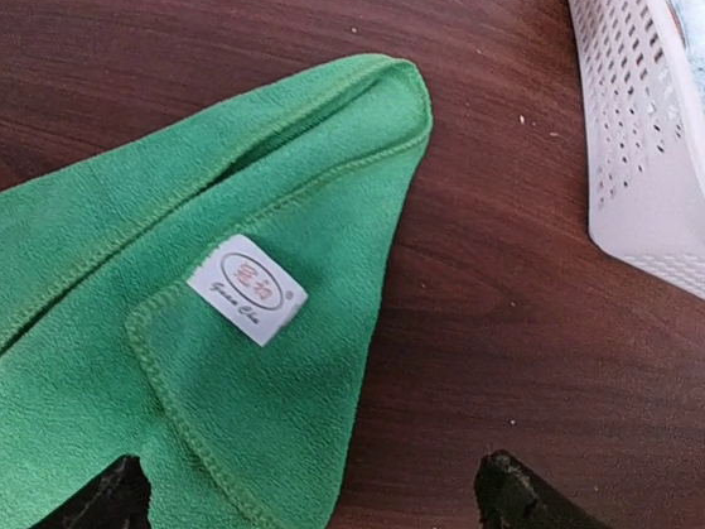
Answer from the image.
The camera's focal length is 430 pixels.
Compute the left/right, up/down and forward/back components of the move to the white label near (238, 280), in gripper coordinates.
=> 1 inch to the left, 1 inch up, 2 inches forward
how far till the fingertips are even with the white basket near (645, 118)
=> 4 inches
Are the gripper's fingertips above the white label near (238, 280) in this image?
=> no
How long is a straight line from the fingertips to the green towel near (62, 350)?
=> 4 inches
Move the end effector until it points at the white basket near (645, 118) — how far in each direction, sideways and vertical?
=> 6 inches to the right, 3 inches up
